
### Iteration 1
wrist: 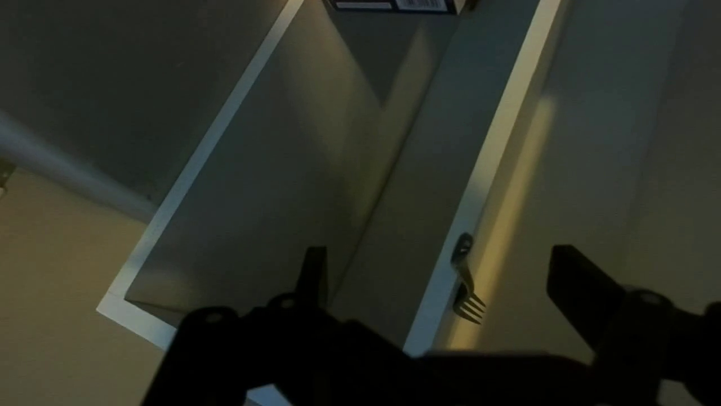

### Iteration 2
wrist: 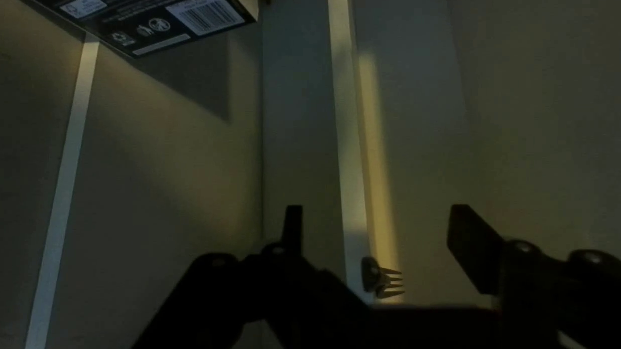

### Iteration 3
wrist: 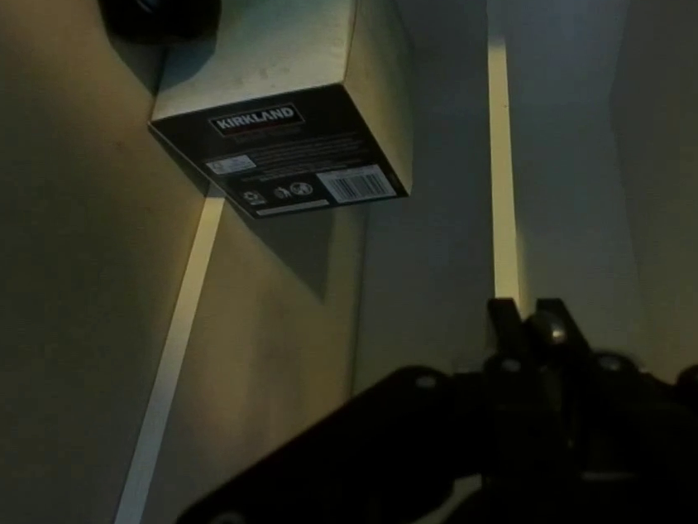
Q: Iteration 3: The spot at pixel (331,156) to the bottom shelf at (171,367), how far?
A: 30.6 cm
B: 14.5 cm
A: B: 14.5 cm
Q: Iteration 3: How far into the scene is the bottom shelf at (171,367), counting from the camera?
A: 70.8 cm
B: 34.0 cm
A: B: 34.0 cm

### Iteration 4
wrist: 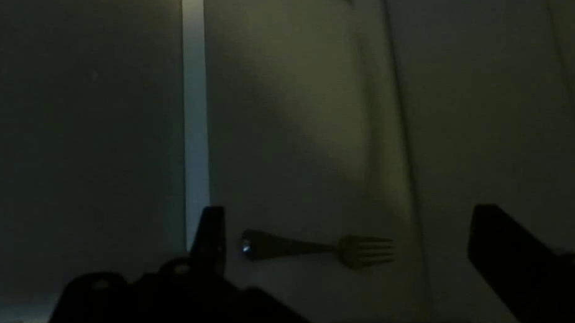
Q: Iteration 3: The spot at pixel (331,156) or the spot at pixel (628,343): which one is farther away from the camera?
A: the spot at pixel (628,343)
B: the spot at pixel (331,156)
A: A: the spot at pixel (628,343)

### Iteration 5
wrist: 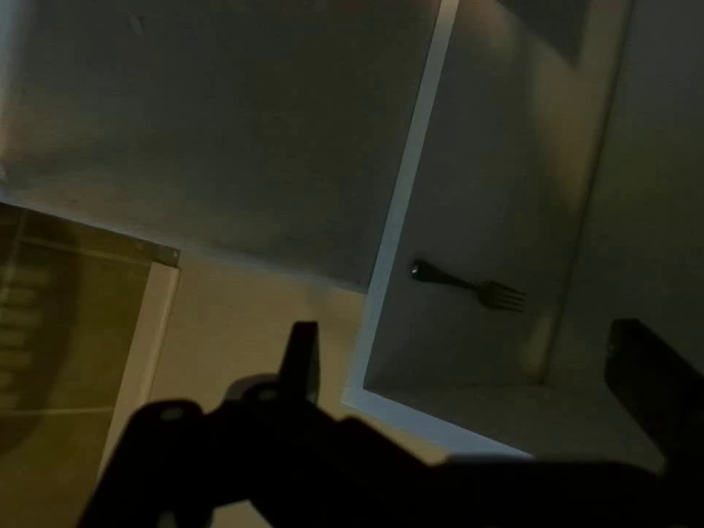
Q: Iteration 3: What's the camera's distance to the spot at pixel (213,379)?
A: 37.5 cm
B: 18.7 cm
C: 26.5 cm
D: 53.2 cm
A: A: 37.5 cm
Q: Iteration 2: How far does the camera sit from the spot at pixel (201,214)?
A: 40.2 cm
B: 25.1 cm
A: A: 40.2 cm
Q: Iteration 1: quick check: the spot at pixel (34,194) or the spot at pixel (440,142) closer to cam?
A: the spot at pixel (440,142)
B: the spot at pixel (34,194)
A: A: the spot at pixel (440,142)
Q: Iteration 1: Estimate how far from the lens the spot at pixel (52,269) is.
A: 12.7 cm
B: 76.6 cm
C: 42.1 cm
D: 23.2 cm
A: B: 76.6 cm
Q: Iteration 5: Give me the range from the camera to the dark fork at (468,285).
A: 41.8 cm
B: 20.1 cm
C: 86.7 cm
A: A: 41.8 cm
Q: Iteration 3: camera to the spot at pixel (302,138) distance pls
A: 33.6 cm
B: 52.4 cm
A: A: 33.6 cm
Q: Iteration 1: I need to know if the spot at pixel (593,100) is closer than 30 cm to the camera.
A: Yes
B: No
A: B: No
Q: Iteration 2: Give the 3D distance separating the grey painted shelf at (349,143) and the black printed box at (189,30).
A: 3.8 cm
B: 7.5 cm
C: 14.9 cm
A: C: 14.9 cm
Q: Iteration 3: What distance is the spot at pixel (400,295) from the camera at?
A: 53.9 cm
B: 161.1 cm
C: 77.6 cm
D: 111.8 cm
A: C: 77.6 cm
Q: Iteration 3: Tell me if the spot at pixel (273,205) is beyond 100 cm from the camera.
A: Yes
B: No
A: B: No
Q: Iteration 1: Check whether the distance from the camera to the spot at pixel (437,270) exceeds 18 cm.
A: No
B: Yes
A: B: Yes
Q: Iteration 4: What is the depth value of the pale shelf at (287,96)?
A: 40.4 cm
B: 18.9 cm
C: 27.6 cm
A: C: 27.6 cm
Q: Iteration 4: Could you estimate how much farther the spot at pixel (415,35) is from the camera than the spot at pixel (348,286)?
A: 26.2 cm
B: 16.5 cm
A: A: 26.2 cm
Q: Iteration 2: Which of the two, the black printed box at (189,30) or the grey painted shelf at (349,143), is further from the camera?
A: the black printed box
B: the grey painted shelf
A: A: the black printed box
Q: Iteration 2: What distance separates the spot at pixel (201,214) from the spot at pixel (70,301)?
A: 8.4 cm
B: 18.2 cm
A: B: 18.2 cm
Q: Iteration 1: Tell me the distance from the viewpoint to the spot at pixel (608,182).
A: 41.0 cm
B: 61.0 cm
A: B: 61.0 cm
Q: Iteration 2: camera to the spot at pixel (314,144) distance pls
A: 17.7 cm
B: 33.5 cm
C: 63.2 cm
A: C: 63.2 cm
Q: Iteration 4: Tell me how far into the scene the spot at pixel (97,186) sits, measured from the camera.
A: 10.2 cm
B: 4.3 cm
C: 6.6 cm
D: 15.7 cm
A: D: 15.7 cm
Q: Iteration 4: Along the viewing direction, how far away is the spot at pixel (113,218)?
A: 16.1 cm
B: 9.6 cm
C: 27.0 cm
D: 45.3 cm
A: A: 16.1 cm
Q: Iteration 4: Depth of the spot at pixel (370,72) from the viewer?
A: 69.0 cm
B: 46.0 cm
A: B: 46.0 cm
